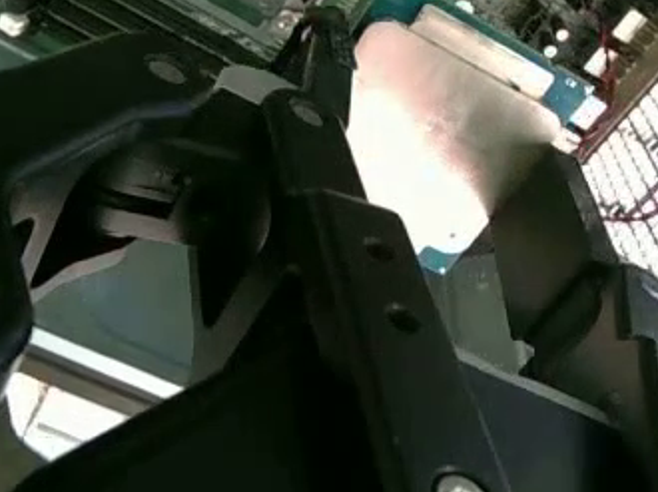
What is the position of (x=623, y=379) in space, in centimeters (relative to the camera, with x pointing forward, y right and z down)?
(10.1, 3.8, 1.7)

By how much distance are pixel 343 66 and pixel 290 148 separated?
0.036 metres

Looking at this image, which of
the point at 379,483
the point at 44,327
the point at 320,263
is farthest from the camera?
the point at 44,327

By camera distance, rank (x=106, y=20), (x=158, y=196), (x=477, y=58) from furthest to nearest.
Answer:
(x=106, y=20), (x=477, y=58), (x=158, y=196)

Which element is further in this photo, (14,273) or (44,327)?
(44,327)

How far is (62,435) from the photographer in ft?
1.668

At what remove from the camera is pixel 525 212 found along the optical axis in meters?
0.153

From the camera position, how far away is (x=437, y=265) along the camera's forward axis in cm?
17.3

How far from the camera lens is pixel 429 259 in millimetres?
172

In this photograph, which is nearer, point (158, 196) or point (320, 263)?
point (320, 263)

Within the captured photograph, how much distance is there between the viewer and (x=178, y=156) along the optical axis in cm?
10.6

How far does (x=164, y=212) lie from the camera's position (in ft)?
0.360

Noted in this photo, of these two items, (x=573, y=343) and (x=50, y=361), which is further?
(x=50, y=361)

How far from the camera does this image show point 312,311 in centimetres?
8.6

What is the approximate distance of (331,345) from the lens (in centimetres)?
8.0

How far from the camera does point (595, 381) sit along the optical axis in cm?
10.8

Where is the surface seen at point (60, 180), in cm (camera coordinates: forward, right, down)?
(9.3, -3.1, -0.8)

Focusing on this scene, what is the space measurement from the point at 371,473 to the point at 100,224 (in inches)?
2.21

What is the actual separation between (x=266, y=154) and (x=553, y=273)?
58 mm

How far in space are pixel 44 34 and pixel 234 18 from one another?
8.0 cm

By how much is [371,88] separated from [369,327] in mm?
77

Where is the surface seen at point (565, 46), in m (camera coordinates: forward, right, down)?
(0.320, 0.099, -0.084)

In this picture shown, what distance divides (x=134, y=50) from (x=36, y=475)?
0.063 m
